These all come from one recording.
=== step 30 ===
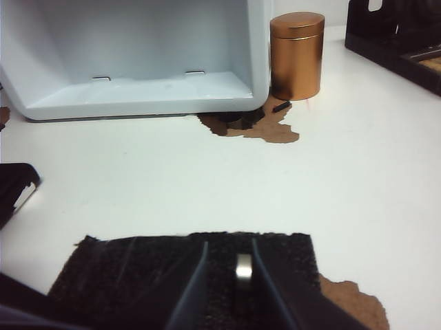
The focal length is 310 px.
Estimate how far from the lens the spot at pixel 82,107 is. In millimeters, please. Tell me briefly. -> It's 297 mm away.
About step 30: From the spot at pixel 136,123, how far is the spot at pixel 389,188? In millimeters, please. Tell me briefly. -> Roughly 213 mm in a straight line.
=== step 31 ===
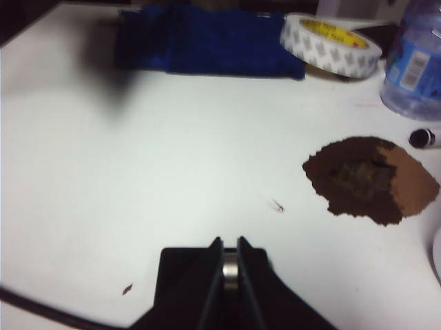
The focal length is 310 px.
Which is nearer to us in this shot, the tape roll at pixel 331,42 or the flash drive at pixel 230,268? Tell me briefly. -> It's the flash drive.
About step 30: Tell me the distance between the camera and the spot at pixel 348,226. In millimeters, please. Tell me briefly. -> I'd estimate 174 mm.
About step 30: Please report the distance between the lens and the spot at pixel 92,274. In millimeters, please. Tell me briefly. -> Maybe 119 mm.
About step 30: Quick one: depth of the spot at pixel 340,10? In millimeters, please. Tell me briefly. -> Roughly 438 mm from the viewpoint.
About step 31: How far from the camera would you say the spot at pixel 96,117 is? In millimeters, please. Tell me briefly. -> It's 248 mm away.
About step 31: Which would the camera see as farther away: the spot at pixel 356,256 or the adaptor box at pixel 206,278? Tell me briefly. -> The spot at pixel 356,256 is further.
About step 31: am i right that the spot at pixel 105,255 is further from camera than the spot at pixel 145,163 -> No
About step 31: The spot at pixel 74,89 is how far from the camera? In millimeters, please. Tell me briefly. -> I'd estimate 277 mm.
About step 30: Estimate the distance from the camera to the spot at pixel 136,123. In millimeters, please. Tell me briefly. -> The depth is 289 mm.
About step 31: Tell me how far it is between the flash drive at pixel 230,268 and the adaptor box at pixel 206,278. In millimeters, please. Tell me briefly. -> About 18 mm.
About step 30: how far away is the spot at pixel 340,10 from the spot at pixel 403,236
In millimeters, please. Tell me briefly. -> Somewhere around 377 mm.
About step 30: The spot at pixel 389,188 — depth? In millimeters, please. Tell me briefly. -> It's 192 mm away.
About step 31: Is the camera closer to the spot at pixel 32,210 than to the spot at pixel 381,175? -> Yes
